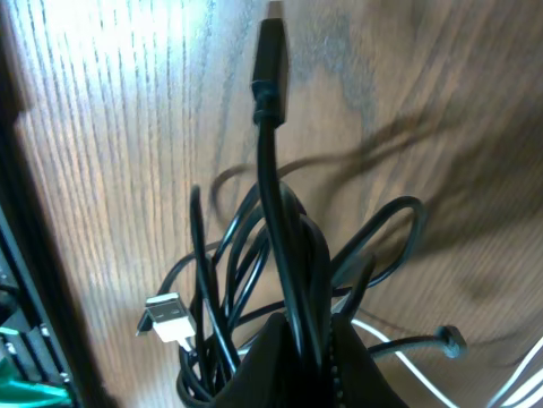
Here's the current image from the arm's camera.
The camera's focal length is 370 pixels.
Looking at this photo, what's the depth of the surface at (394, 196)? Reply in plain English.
From the lens, the surface at (394, 196) is about 7.4 inches away.
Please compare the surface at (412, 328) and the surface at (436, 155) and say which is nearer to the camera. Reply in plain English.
In the comparison between the surface at (412, 328) and the surface at (436, 155), the closer to the camera is the surface at (436, 155).
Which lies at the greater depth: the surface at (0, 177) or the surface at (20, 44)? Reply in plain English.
Checking the surface at (0, 177) against the surface at (20, 44), the farther from the camera turns out to be the surface at (0, 177).
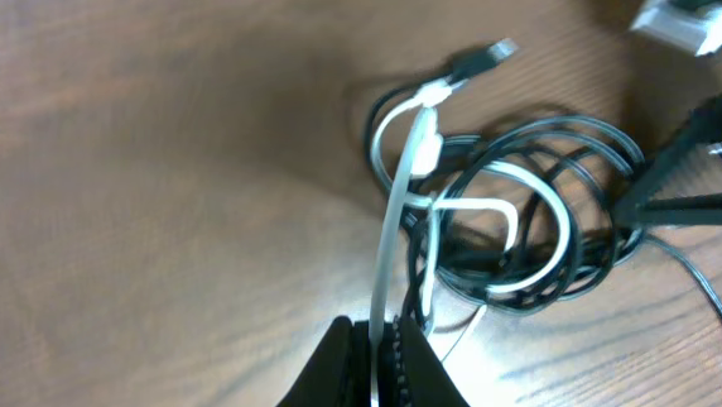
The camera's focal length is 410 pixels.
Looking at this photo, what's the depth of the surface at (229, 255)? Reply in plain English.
From the lens, the surface at (229, 255) is about 9.7 inches away.
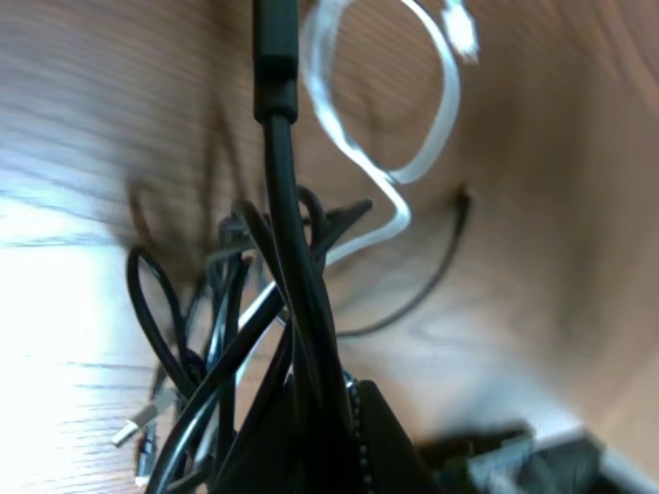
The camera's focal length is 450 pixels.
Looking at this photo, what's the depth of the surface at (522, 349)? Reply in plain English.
From the lens, the surface at (522, 349) is about 19.2 inches away.
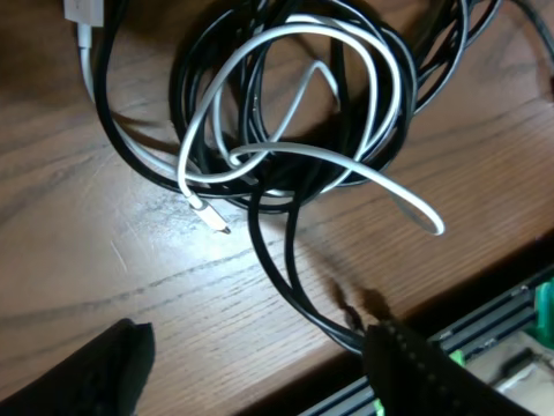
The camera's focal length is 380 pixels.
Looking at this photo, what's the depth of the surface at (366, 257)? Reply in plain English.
From the lens, the surface at (366, 257) is about 9.5 inches away.
